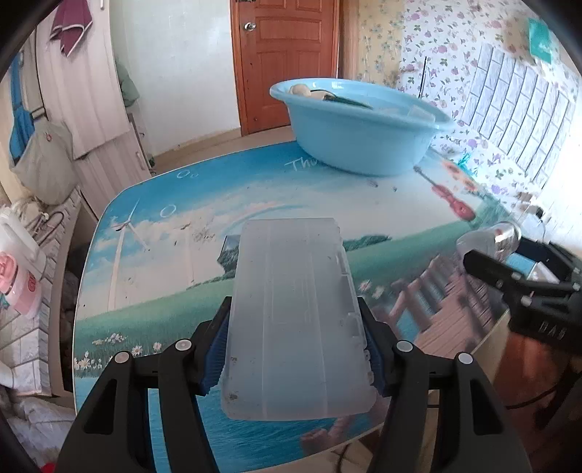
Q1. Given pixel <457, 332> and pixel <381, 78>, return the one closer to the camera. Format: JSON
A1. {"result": "pixel <457, 332>"}

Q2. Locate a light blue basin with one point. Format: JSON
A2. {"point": [358, 126]}

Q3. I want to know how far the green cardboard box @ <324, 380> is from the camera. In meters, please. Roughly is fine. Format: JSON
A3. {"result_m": null}

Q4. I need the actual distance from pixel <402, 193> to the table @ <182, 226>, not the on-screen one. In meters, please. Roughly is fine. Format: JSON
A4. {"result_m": 0.25}

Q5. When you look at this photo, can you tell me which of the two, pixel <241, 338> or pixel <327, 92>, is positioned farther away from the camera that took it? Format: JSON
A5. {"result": "pixel <327, 92>"}

